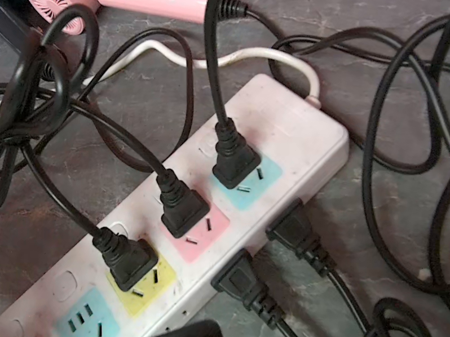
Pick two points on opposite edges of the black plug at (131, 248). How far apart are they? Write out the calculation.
True span: about 2.6 cm
Endpoints: (106, 263), (145, 240)
Span in the image = sqrt((145 - 106)^2 + (263 - 240)^2) = 45 px
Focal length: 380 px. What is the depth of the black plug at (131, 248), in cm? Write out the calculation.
Distance from the camera = focal length * true span / span in the image = 380 * 2.6 / 45 = 22.0 cm
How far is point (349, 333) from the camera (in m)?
0.20
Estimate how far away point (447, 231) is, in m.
0.21
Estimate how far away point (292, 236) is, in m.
0.21
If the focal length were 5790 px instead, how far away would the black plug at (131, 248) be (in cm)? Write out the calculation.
Distance from the camera = focal length * true span / span in the image = 5790 * 2.6 / 45 = 334.5 cm
